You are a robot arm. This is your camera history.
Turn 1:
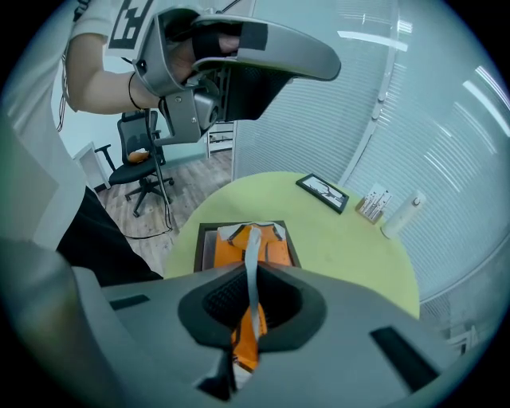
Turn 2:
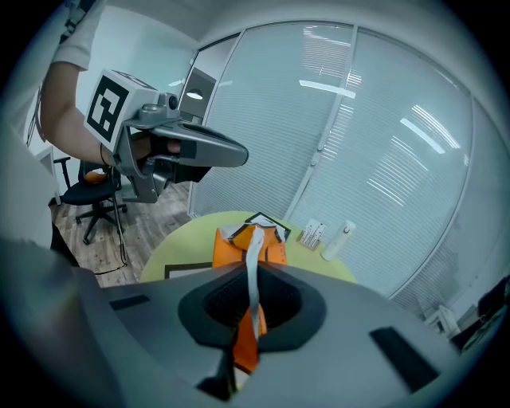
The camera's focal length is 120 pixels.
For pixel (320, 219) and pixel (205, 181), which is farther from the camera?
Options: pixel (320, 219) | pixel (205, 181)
pixel (205, 181)

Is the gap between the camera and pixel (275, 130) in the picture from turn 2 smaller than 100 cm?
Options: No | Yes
Yes

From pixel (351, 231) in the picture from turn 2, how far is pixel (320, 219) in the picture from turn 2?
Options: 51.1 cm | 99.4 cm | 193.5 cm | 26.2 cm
26.2 cm

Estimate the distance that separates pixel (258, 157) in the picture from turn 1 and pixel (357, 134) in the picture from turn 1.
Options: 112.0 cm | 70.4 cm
70.4 cm

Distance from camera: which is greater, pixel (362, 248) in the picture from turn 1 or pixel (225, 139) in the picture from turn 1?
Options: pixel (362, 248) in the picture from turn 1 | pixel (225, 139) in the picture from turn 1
pixel (225, 139) in the picture from turn 1

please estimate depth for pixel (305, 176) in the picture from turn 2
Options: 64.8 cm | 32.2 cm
64.8 cm

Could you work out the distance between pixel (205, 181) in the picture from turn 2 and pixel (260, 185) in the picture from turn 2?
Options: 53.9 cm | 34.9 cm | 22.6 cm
53.9 cm

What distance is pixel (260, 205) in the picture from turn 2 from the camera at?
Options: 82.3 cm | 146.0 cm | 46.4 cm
82.3 cm

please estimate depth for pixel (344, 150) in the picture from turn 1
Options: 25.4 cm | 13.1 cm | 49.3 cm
49.3 cm

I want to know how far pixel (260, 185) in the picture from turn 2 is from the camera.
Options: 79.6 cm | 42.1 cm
79.6 cm

